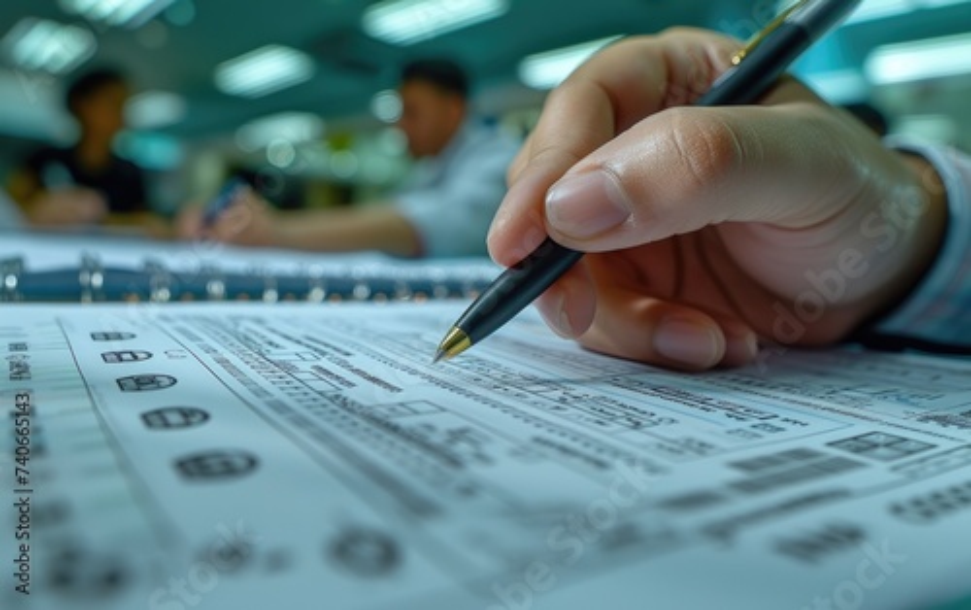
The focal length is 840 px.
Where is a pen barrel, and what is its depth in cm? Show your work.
Position in the image: (517, 290)
Edges: (463, 331), (569, 249)
Size in the image = √((569 - 463)² + (331 - 249)²) = 134 px
Actual size ≈ 2.9 cm
Distance = focal length × actual size / size in the image = 840 × 2.9 / 134 = 18.2 cm
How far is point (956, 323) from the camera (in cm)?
23.9
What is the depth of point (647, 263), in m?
0.246
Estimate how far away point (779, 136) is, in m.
0.180
